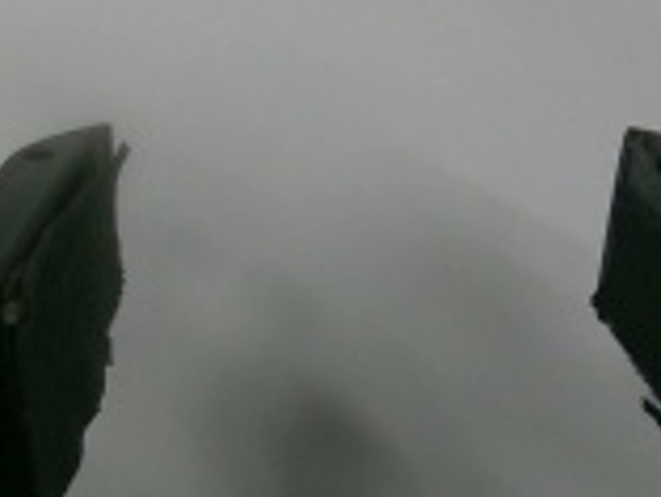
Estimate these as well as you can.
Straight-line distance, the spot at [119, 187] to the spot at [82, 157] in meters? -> 0.060 m.
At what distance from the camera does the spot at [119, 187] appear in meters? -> 0.146 m.
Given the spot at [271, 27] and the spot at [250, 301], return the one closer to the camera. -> The spot at [250, 301].
